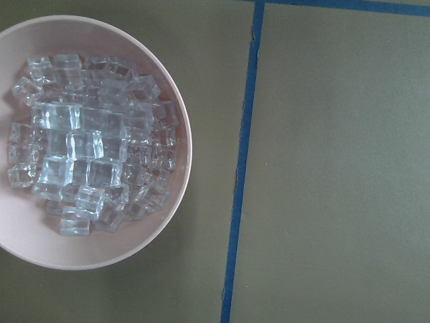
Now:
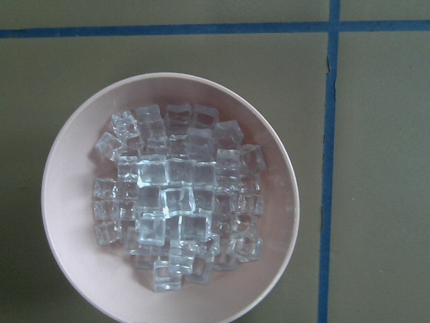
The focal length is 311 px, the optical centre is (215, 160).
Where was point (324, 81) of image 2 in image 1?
[247, 49]
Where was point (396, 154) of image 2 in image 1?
[308, 125]
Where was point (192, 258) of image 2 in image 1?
[100, 205]
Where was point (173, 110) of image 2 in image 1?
[93, 61]
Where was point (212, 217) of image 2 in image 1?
[123, 167]
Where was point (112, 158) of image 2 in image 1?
[29, 103]
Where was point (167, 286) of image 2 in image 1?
[75, 231]
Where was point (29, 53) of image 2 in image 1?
out of view
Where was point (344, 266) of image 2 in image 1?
[253, 227]
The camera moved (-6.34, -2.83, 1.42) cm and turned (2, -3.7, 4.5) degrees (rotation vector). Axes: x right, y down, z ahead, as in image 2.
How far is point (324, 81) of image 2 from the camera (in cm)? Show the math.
In image 1: (247, 49)
Lens distortion: small
Without the rotation = (247, 49) rotated by (-2, 3.7, -4.5) degrees = (259, 57)
Parallax in x = 259 - 324 = -65 px
Pixels from centre = 259 - 215 = 44 px
Depth = (focal length × move right - pixels from centre × move ahead) / parallax = (311 × (-6.34) - 44 × 1.42) / (-65) = (-1971.74 - 62.48) / (-65) = -2034.22 / (-65) = 31.3 cm
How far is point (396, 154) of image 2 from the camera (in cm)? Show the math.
In image 1: (308, 125)
Lens distortion: small
Without the rotation = (308, 125) rotated by (-2, 3.7, -4.5) degrees = (327, 127)
Parallax in x = 327 - 396 = -69 px
Pixels from centre = 327 - 215 = 112 px
Depth = (focal length × move right - pixels from centre × move ahead) / parallax = (311 × (-6.34) - 112 × 1.42) / (-69) = (-1971.74 - 159.04) / (-69) = -2130.78 / (-69) = 30.9 cm
